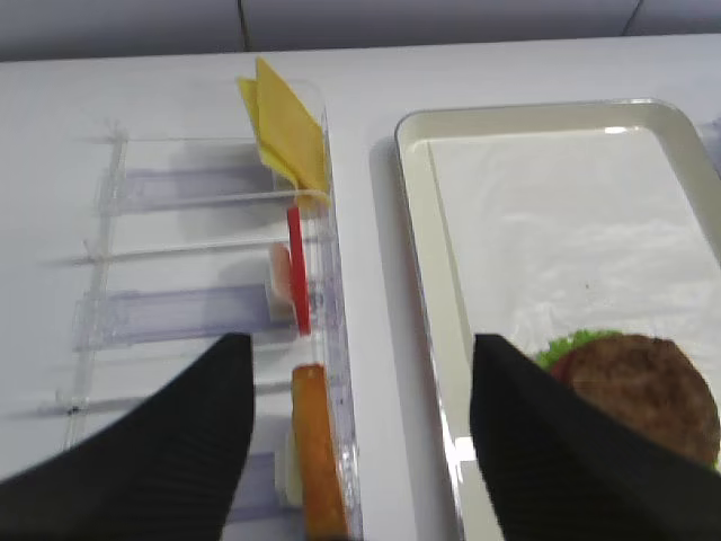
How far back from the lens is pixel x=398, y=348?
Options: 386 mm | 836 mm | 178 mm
386 mm
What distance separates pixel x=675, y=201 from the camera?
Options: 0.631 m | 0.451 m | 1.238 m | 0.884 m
0.451 m
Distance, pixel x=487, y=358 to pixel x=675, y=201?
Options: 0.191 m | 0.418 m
0.418 m
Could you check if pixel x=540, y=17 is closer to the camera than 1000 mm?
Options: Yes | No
Yes
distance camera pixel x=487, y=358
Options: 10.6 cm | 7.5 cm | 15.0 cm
10.6 cm
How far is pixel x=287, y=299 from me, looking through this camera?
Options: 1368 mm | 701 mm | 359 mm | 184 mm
359 mm
